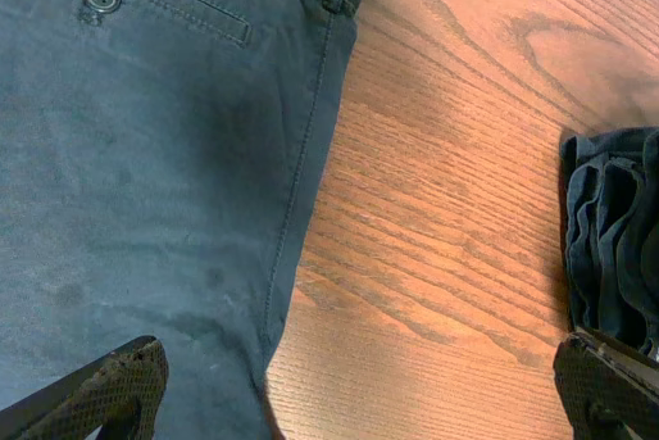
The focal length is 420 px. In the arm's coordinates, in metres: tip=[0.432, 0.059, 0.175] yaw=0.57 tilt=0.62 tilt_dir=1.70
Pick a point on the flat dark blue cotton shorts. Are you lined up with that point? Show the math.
Flat dark blue cotton shorts: pixel (101, 209)
Spot straight below the gripper: (280, 288)
Error right in the image ≈ -0.089 m
Error up in the image ≈ 0.041 m
Image right, in the arm's axes = (cos(yaw), sin(yaw)) = (cos(0.57), sin(0.57)) = (0.842, 0.540)
Image up, in the arm's axes = (-sin(yaw), cos(yaw)) = (-0.540, 0.842)
Move = error right × image right + error up × image up = -0.089 × (0.842, 0.540) + 0.041 × (-0.540, 0.842) = (-0.097, -0.014) m
Target = tip + move = (0.432, 0.059) + (-0.097, -0.014) = (0.335, 0.045) m
Length of the move = √((-0.097)² + (-0.014)²) = 0.098 m
Lined up (within 0.02 m)? 0.098 ≥ 0.02, so no
